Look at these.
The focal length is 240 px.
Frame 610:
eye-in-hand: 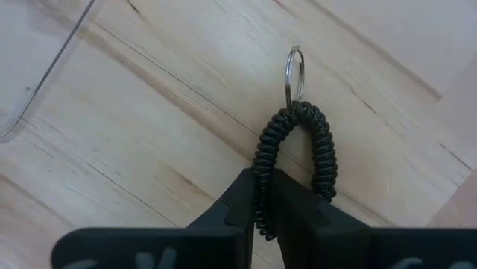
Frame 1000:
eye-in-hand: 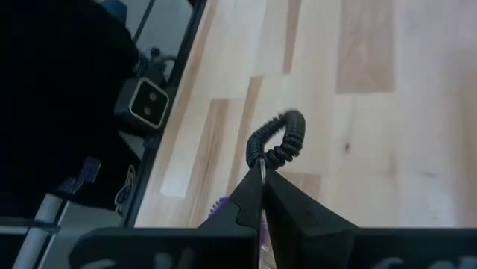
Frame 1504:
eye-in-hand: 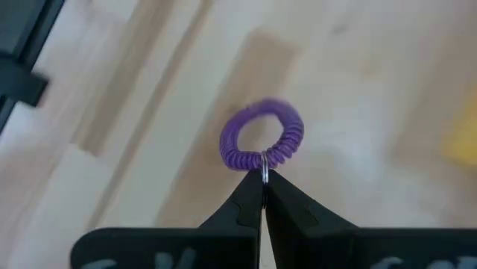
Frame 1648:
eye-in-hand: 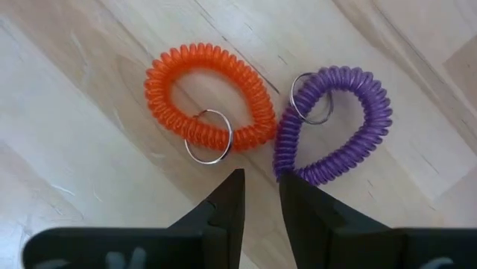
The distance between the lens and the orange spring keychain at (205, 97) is 11.1 centimeters.
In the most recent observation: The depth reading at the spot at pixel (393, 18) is 10.7 centimeters.
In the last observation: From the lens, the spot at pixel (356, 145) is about 10.5 centimeters away.
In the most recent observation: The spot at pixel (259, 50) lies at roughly 10.8 centimeters from the camera.
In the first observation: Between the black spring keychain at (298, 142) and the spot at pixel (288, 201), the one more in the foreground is the spot at pixel (288, 201).
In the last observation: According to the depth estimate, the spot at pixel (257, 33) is 10.7 centimeters from the camera.
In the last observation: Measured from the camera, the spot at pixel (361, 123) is 11.3 centimeters away.
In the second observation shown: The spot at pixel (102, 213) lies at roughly 27.1 centimeters from the camera.
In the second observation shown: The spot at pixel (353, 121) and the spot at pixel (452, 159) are 6.8 centimeters apart.
